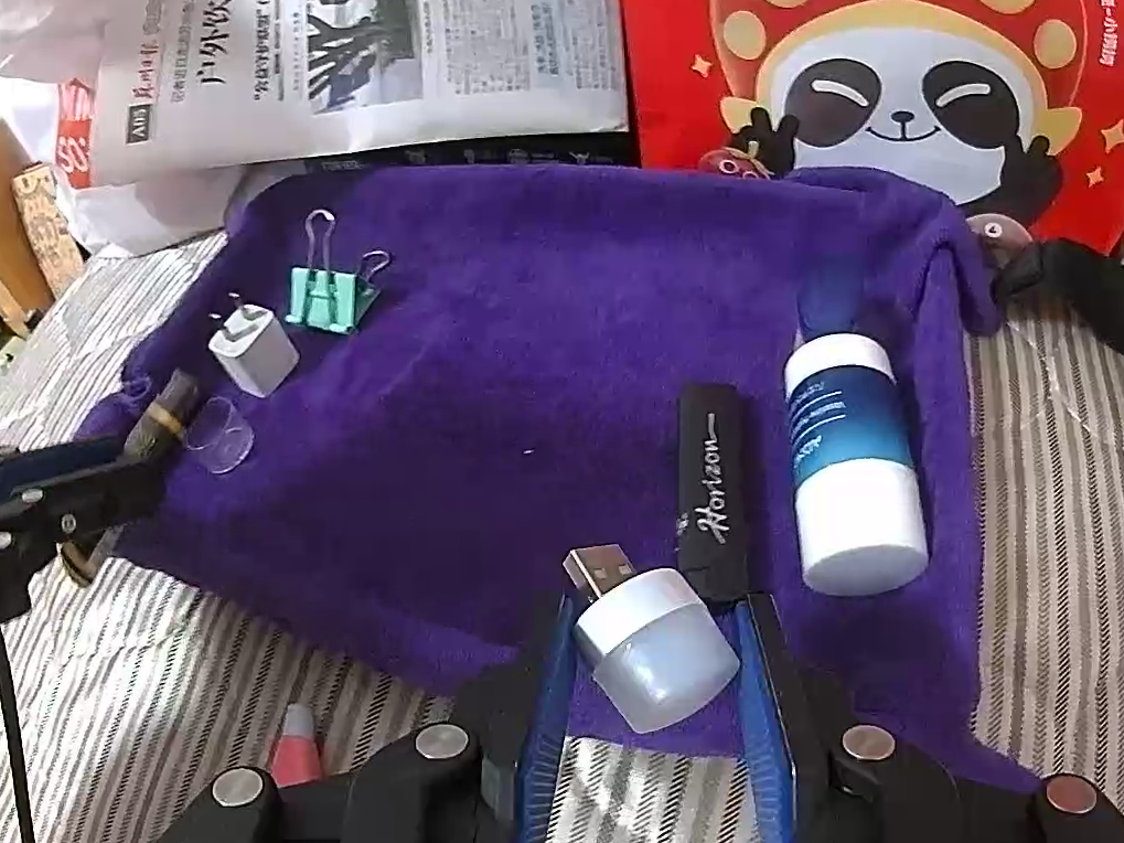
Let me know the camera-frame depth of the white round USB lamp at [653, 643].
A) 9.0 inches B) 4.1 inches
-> B)
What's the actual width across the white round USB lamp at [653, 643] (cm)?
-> 2.2 centimeters.
